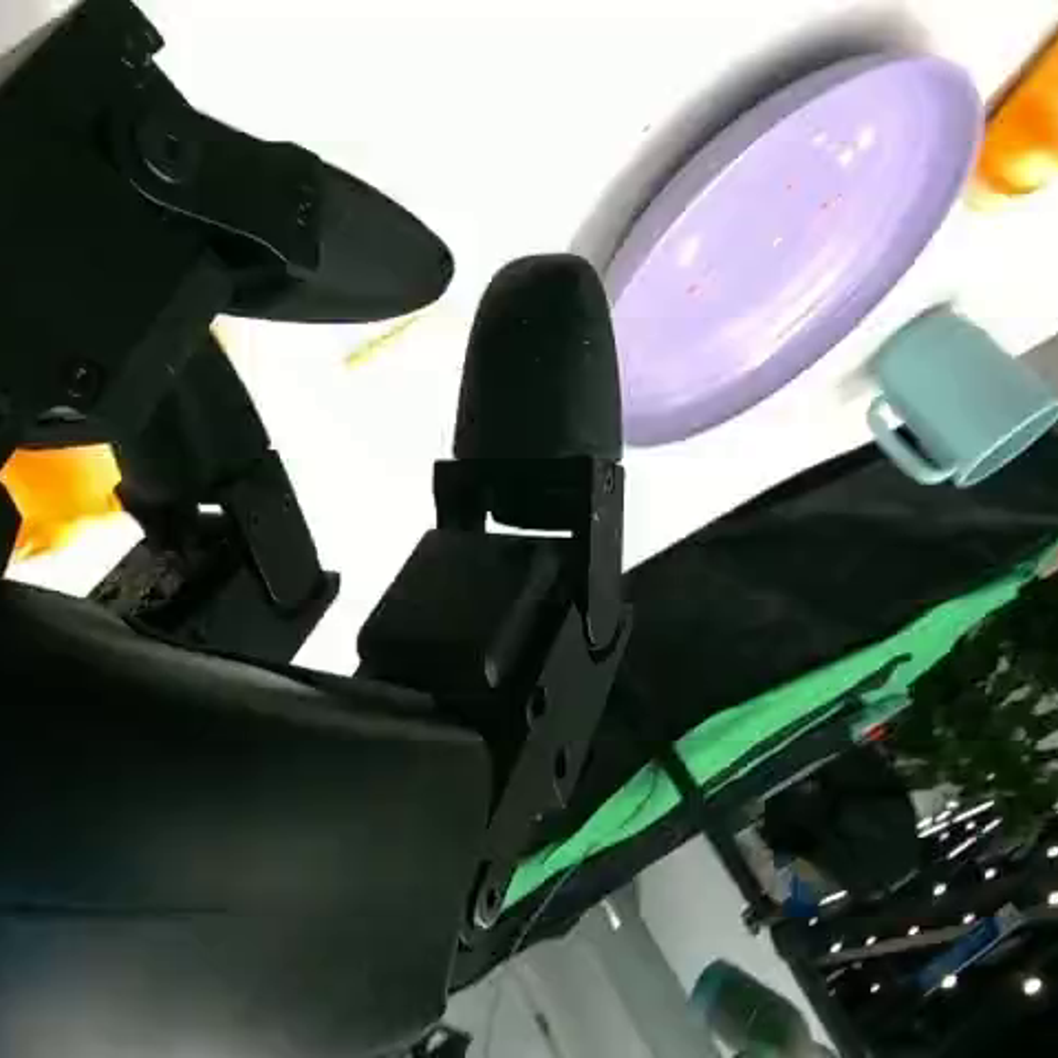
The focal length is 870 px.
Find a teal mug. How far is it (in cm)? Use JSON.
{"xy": [951, 397], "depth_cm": 52.8}
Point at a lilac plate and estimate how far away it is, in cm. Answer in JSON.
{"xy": [796, 221], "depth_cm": 37.0}
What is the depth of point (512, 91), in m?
0.240
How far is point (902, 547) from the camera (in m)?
1.006
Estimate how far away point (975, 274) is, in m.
0.534
